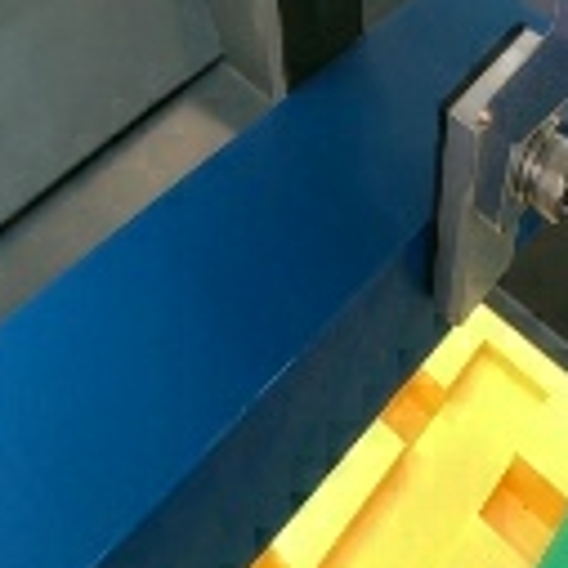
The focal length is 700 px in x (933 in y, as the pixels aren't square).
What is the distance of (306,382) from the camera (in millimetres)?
123

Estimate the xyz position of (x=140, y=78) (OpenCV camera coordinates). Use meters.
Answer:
(-0.103, -0.112, 0.530)

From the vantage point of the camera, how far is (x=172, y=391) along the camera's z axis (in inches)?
4.51

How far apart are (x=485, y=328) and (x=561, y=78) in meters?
0.243

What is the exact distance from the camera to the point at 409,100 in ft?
0.499

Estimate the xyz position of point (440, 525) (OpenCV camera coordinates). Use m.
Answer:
(0.072, 0.083, 0.311)

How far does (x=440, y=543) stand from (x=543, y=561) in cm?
5.3

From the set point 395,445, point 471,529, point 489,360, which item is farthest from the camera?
point 489,360

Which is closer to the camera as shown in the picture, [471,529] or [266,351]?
[266,351]

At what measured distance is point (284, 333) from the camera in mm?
121

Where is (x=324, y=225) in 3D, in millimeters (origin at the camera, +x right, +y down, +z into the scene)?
(8, -8, 134)

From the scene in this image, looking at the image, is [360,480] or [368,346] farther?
[360,480]

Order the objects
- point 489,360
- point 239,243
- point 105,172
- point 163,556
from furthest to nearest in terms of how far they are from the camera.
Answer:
point 105,172
point 489,360
point 239,243
point 163,556

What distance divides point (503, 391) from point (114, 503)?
28.2 centimetres

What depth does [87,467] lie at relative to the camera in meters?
0.108

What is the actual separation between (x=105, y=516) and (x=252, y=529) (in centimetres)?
3.4

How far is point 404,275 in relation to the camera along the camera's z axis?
0.439 ft

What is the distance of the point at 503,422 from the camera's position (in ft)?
1.114

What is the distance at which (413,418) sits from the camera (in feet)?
1.161

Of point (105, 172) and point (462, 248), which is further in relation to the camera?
point (105, 172)

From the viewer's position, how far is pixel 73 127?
0.505 m
